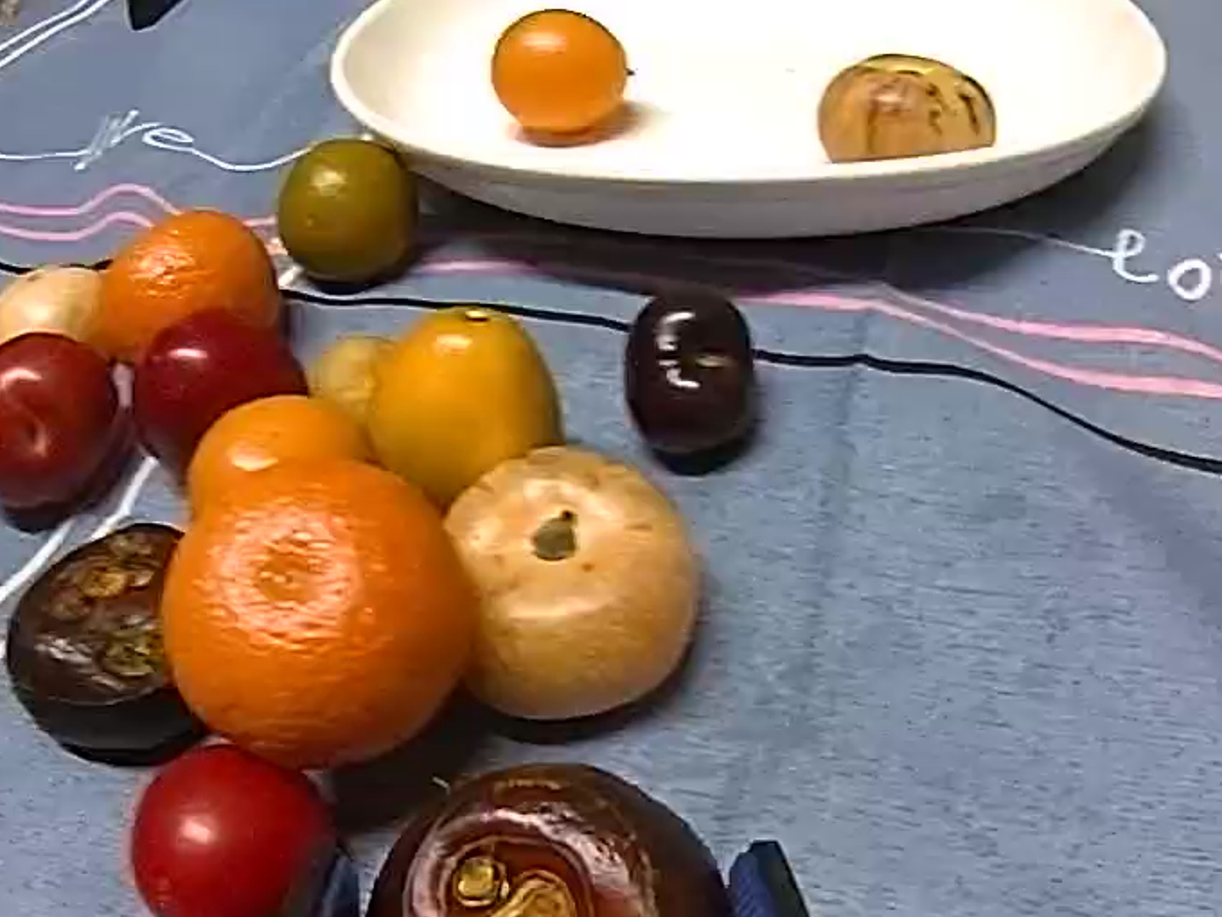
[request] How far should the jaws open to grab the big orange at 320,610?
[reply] 4.4 cm.
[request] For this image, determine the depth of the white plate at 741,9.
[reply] 35.9 cm.
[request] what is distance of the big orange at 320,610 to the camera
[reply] 14.3 cm.
